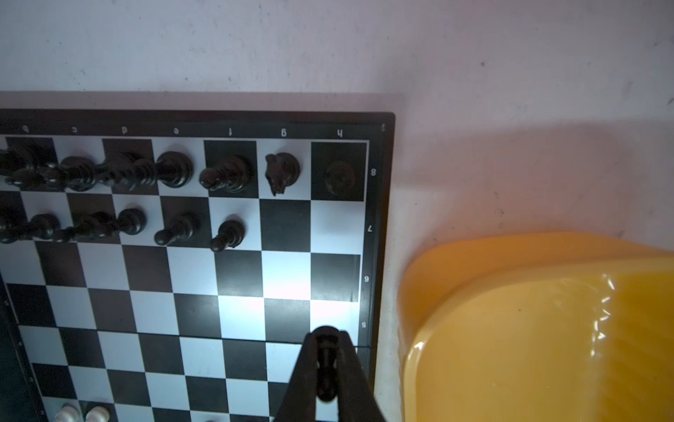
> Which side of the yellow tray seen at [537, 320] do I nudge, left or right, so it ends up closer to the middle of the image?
right
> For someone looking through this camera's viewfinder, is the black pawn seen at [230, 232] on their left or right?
left
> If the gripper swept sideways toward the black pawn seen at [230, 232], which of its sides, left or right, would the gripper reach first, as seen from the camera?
right
